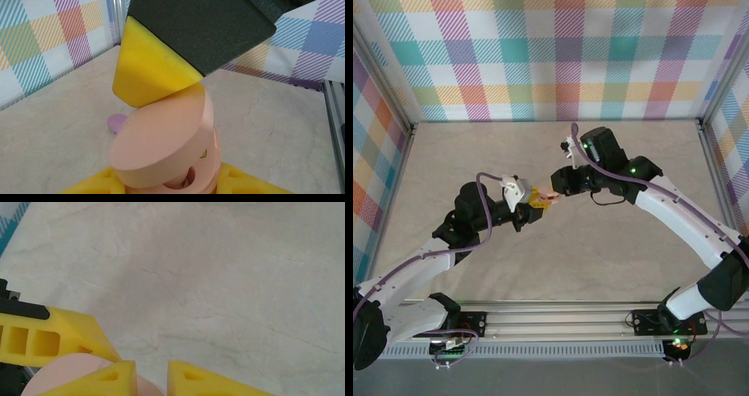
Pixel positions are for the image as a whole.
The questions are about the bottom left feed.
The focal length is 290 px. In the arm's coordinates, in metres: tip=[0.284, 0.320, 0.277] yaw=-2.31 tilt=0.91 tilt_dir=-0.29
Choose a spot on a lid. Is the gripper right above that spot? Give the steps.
Lid: pixel (57, 372)
Where the gripper would land: (151, 376)
Gap right in the image: about -0.035 m
Gap up in the image: about 0.000 m
Image right, in the arm's axes = (cos(yaw), sin(yaw)) = (cos(-2.31), sin(-2.31)) = (-0.674, -0.739)
Image up, in the arm's axes = (-sin(yaw), cos(yaw)) = (0.739, -0.674)
Move = gap right * image right + gap up * image up = -0.035 * (-0.674, -0.739) + 0.000 * (0.739, -0.674) = (0.024, 0.026) m
New position = tip + move = (0.284, 0.320) + (0.024, 0.026) = (0.308, 0.346) m
Distance to move = sqrt(0.024^2 + 0.026^2) = 0.035 m
Lined up (within 0.02 m)? 0.035 >= 0.02, so no
